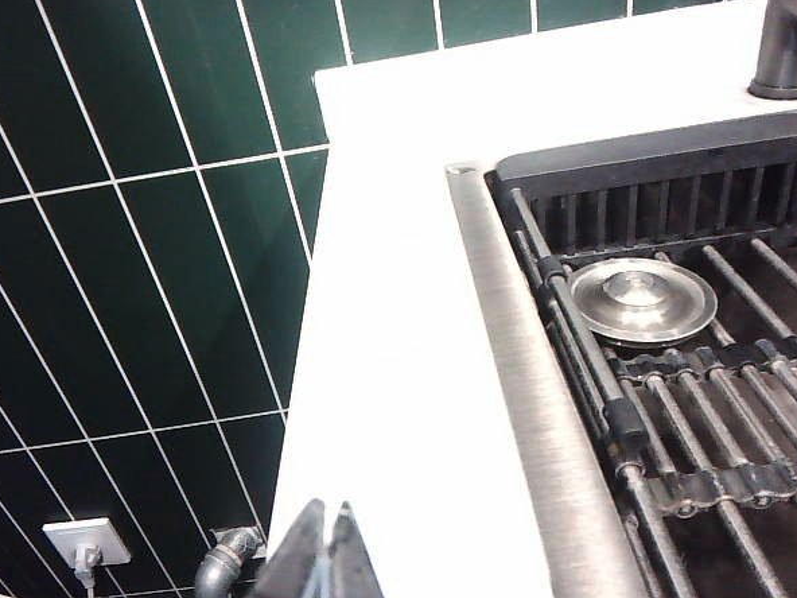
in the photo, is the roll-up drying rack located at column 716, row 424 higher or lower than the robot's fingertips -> Higher.
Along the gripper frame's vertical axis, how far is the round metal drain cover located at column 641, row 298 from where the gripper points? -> Down 0.103 meters.
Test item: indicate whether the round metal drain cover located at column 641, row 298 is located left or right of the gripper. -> right
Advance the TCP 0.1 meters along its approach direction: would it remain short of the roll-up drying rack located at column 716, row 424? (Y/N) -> Y.
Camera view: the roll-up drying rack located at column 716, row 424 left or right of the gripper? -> right
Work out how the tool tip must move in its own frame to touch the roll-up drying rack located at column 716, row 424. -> Right 0.161 meters, down 0.121 meters, forward 0.155 meters.
